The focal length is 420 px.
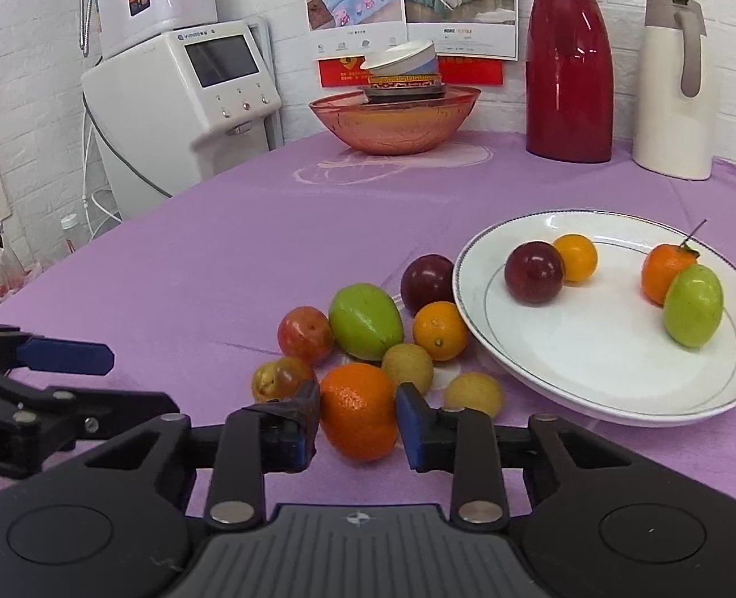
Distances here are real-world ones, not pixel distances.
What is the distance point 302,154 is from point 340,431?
0.608m

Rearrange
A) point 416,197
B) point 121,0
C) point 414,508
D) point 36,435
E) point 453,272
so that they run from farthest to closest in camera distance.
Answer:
point 121,0 → point 416,197 → point 453,272 → point 36,435 → point 414,508

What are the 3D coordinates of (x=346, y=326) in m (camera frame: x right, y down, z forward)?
(-0.011, 0.014, 0.219)

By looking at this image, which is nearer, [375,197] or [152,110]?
[375,197]

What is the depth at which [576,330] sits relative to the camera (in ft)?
0.716

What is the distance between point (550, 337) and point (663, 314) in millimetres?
82

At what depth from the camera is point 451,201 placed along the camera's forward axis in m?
0.410

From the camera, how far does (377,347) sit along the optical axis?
21.4 cm

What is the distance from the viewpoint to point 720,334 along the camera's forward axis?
0.611 ft

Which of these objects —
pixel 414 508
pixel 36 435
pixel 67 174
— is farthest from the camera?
pixel 67 174

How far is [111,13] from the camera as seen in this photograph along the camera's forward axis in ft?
2.046

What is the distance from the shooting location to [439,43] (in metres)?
0.603

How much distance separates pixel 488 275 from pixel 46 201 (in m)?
1.088

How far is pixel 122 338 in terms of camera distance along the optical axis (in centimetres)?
27.1

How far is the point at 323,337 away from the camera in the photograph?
219 mm

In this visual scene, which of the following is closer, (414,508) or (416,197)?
(414,508)

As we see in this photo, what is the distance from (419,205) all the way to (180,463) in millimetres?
371

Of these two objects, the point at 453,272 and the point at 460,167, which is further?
the point at 460,167

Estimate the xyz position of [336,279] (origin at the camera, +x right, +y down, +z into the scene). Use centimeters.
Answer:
(-2.3, -1.4, 30.8)

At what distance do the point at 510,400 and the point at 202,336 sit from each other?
19.4cm

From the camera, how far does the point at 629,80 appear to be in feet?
1.643

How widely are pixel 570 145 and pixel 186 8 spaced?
2.384 ft

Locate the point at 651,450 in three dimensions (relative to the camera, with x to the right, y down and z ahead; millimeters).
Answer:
(128, 69, 151)
